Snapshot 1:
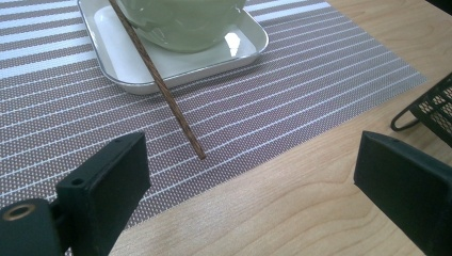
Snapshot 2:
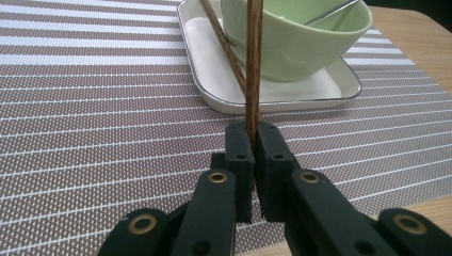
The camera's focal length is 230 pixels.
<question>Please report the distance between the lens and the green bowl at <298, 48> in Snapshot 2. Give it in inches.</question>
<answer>Estimated at 6 in.</answer>
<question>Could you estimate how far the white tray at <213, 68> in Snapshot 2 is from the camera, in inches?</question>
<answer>Close to 8 in.</answer>
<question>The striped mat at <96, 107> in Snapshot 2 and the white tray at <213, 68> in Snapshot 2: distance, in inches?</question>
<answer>Approximately 4 in.</answer>
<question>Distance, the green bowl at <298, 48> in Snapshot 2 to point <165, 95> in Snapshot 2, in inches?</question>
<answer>Best guess: 4 in.</answer>
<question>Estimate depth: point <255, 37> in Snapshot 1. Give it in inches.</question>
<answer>Its depth is about 9 in.</answer>
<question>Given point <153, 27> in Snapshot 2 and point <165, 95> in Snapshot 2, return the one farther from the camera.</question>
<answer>It's point <153, 27> in Snapshot 2.</answer>
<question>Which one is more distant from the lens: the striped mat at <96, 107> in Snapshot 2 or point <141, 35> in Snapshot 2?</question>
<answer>Point <141, 35> in Snapshot 2 sits farther back.</answer>
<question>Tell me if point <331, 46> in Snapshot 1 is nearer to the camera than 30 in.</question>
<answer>Yes.</answer>
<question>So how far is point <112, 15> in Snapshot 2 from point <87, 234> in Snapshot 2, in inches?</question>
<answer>8 in or so.</answer>
